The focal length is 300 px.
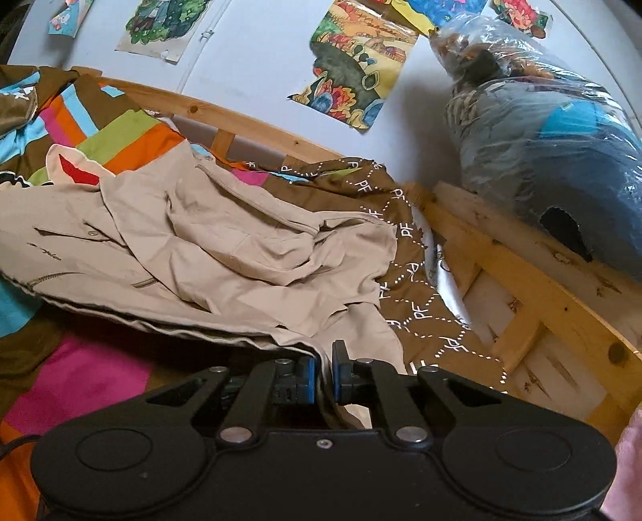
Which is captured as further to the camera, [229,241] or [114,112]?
[114,112]

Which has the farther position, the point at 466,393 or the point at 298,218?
the point at 298,218

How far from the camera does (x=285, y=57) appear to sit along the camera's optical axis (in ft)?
2.108

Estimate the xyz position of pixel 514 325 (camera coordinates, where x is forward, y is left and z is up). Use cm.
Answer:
(36.3, -27.1, -7.1)

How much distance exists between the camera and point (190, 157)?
1.694ft

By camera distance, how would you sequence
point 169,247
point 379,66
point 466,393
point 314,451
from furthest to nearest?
point 379,66 → point 169,247 → point 466,393 → point 314,451

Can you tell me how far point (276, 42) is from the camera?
0.619m

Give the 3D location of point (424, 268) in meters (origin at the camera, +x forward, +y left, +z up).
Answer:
(0.503, -0.174, 0.013)

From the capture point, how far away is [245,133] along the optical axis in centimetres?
66.7

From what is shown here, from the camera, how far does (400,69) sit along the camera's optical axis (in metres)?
0.672

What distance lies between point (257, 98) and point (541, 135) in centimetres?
67.9

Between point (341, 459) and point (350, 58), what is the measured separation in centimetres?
87.2

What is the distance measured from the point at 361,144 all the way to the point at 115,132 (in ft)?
2.071

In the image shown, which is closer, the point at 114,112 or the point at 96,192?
the point at 96,192

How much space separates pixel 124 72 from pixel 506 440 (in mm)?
1057

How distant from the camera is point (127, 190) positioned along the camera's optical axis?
409 millimetres

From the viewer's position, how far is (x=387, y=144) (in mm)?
771

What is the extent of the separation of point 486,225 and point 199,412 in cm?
58.2

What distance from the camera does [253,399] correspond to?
0.232 feet

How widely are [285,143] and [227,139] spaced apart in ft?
0.491

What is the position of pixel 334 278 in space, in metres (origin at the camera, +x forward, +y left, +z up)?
(0.402, -0.013, -0.004)

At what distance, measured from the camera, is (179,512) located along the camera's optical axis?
0.032 meters

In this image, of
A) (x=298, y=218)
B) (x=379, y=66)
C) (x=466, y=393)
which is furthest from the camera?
(x=379, y=66)
